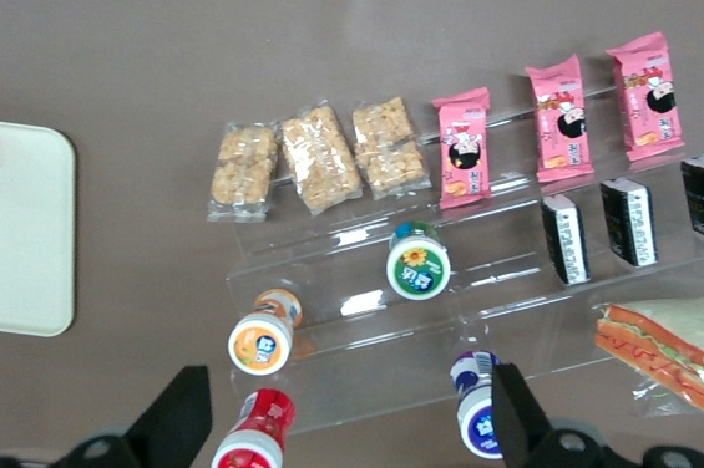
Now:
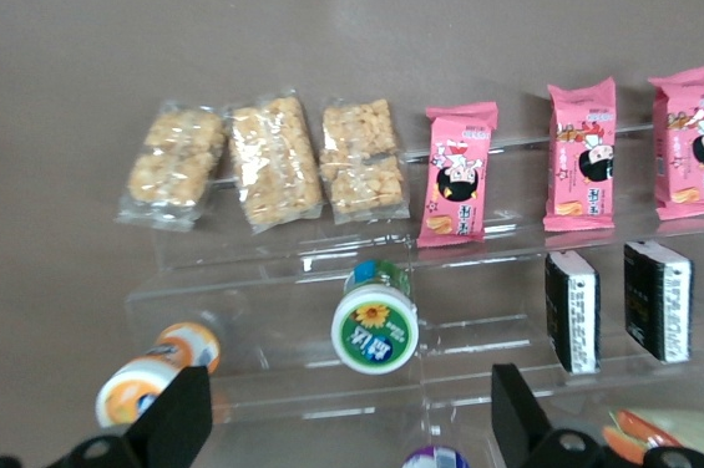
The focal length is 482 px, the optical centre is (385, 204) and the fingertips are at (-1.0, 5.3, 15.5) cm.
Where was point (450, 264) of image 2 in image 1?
[467, 217]
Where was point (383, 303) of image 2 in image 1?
[421, 247]
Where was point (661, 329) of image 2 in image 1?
[632, 242]
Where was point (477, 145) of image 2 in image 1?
[476, 122]
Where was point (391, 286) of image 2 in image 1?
[426, 236]
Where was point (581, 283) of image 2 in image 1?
[565, 215]
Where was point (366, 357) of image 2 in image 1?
[415, 288]
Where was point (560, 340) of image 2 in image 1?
[557, 261]
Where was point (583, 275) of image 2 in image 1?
[567, 209]
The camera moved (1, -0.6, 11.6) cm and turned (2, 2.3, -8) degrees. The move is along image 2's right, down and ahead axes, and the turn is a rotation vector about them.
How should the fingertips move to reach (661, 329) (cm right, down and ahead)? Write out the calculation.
Match in image 1: (632, 242)
Lens distortion: small
Corrected for the turn = (632, 242) rotated by (-2, -2.3, 8) degrees = (600, 290)
Disparity in x = 600 − 661 = -61 px
Pixels from centre = 600 − 385 = 215 px
Depth = (focal length × move right − pixels from centre × move ahead) / disparity = (482 × 1 − 215 × 11.6) / (-61) = (482 − 2494) / (-61) = -2012 / (-61) = 33.0 cm
Right of the camera ≈ 19.1 cm
Down from the camera ≈ 8.6 cm
Offset = (right, down, depth) − fingertips = (19.1, 8.6, 33.0) − (-1.0, 5.3, 15.5) = (20.1, 3.3, 17.5) cm
Would closing now pinch that exact spot? no
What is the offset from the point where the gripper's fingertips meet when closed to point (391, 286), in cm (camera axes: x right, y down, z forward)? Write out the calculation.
Match in image 1: (426, 236)
Lens distortion: small
Corrected for the turn = (426, 236) rotated by (-2, -2.3, 8) degrees = (401, 257)
Disparity in y = 257 − 286 = -29 px
Pixels from centre = 257 − 204 = 53 px
Depth = (focal length × move down − pixels from centre × move ahead) / disparity = (482 × (-0.6) − 53 × 11.6) / (-29) = (-289.2 − 614.8) / (-29) = -904 / (-29) = 31.2 cm
Right of the camera = (x − centre x) × depth / focal length = (391 − 385) × 31.2 / 482 = 0.4 cm
Down from the camera = (y − centre y) × depth / focal length = (286 − 204) × 31.2 / 482 = 5.3 cm
Offset = (right, down, depth) − fingertips = (0.4, 5.3, 31.2) − (-1.0, 5.3, 15.5) = (1.4, 0.0, 15.7) cm
Would closing now pinch that exact spot? no
